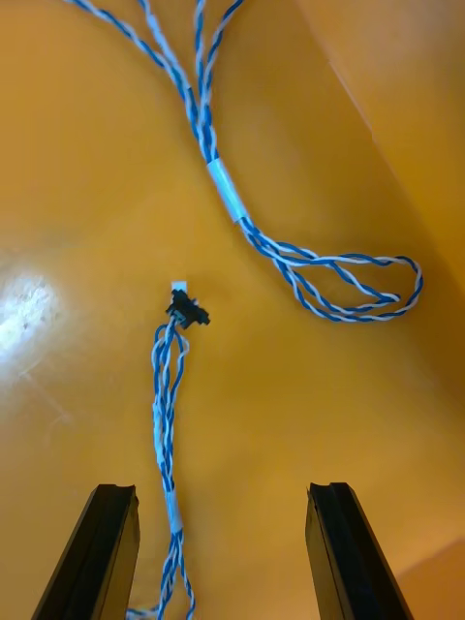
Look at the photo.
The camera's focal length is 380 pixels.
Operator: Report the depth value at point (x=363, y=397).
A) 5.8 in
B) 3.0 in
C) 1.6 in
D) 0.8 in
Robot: A
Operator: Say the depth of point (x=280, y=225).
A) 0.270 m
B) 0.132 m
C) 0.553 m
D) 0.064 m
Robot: B
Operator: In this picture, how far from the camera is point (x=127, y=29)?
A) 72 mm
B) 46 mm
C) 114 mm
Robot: C
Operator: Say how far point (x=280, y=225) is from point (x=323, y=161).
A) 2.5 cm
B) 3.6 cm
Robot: A
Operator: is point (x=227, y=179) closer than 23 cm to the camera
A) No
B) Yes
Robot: B
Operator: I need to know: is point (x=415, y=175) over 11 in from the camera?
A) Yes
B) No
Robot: B
